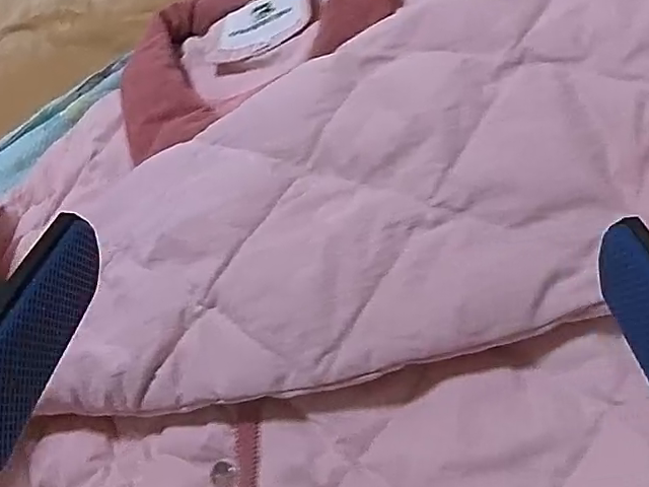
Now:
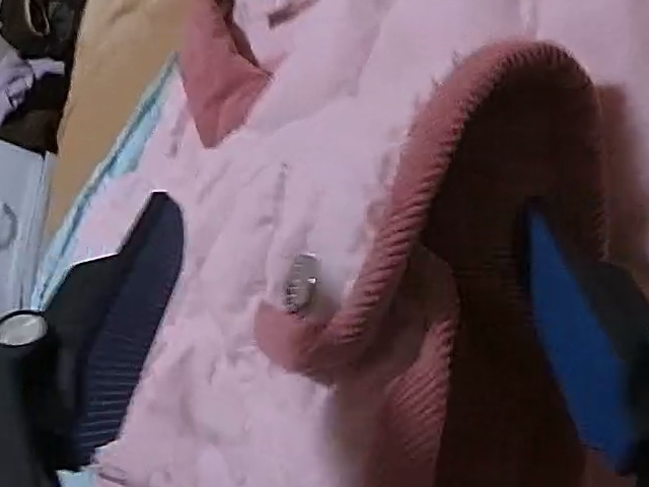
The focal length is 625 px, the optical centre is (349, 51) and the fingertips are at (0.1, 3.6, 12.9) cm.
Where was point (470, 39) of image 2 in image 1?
[441, 100]
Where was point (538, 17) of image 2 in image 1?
[497, 95]
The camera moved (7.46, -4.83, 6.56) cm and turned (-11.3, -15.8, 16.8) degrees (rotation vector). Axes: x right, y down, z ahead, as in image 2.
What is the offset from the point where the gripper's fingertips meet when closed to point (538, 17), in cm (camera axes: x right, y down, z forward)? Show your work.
Same point in image 1: (497, 95)
Lens distortion: small
Without the rotation = (497, 95) rotated by (11.3, 15.8, -16.8) degrees = (687, -108)
Shift in x = 687 − 538 = 149 px
Pixels from centre = 687 − 349 = 338 px
Depth = (focal length × move right − pixels from centre × move ahead) ÷ shift = (625 × 7.46 − 338 × 6.56) ÷ 149 = (4662.5 − 2217.28) ÷ 149 = 2445.22 ÷ 149 = 16.4 cm
Right of the camera ≈ 5.2 cm
Down from the camera ≈ -0.9 cm
From the fingertips = (right, down, depth) − fingertips = (5.2, -0.9, 16.4) − (0.1, 3.6, 12.9) = (5.1, -4.5, 3.5) cm
Would the fingertips close on that exact spot? no
